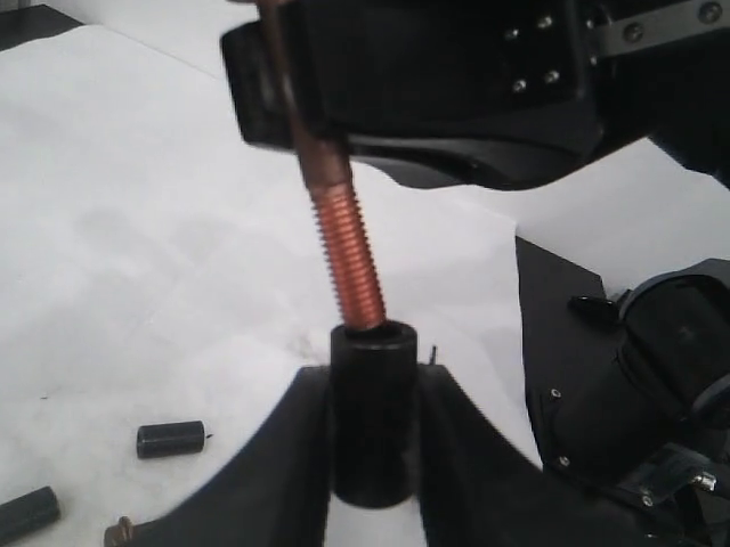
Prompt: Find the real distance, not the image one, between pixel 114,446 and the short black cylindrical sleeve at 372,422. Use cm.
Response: 25.5 cm

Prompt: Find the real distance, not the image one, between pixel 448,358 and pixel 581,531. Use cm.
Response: 38.8 cm

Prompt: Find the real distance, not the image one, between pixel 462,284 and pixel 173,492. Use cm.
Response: 31.2 cm

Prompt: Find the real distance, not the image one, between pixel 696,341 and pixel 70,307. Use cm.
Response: 37.9 cm

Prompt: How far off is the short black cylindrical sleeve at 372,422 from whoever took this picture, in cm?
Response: 10.4 cm

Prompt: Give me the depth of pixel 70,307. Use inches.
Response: 14.3 in

